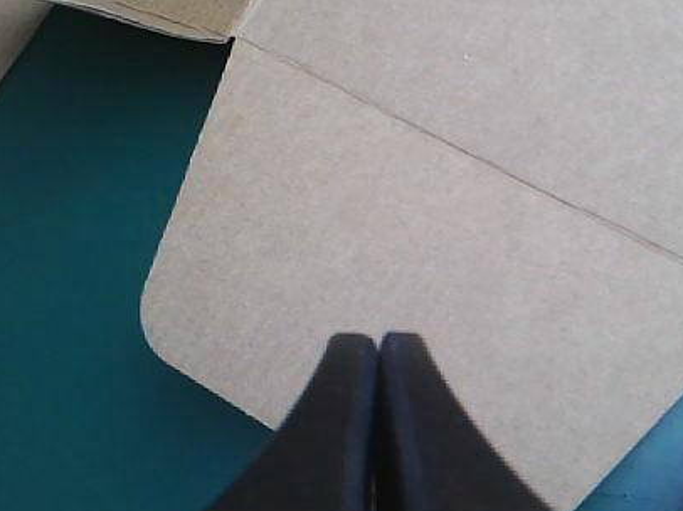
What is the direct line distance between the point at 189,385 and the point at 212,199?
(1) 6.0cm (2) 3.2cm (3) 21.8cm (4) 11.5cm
(1)

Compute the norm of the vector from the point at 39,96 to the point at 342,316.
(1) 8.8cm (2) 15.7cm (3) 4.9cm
(2)

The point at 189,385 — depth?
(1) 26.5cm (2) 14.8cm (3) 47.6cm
(1)

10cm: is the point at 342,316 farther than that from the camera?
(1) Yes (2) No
(1)

